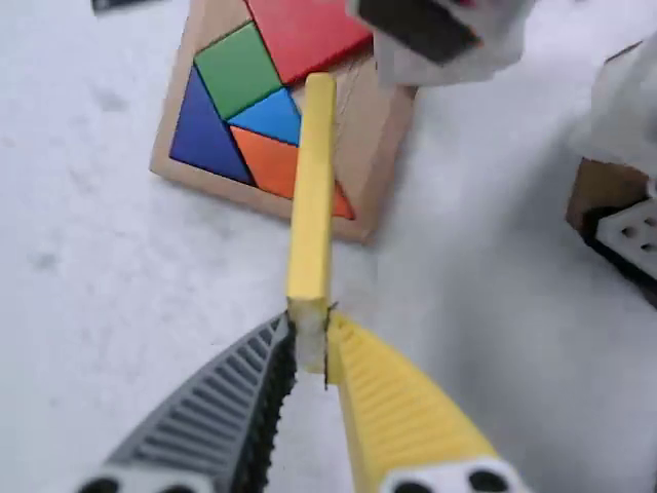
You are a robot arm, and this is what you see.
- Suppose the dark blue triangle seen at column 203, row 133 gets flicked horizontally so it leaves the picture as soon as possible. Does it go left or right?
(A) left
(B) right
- (A) left
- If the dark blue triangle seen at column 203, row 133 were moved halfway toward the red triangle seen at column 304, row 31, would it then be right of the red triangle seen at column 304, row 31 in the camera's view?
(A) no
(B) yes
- (A) no
